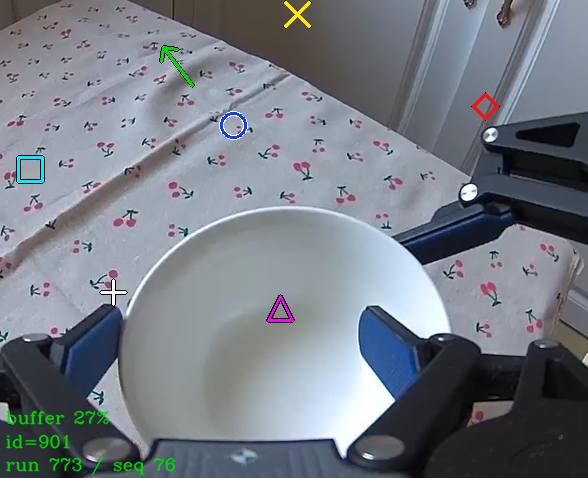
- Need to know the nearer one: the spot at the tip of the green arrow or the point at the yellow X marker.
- the spot at the tip of the green arrow
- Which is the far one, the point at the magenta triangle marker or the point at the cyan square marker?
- the point at the cyan square marker
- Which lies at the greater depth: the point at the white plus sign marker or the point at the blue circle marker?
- the point at the blue circle marker
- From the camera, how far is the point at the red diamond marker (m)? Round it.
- 0.67m
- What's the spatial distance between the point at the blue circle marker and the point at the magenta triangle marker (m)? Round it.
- 0.20m
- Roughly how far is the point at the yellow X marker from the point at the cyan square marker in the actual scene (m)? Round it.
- 0.64m
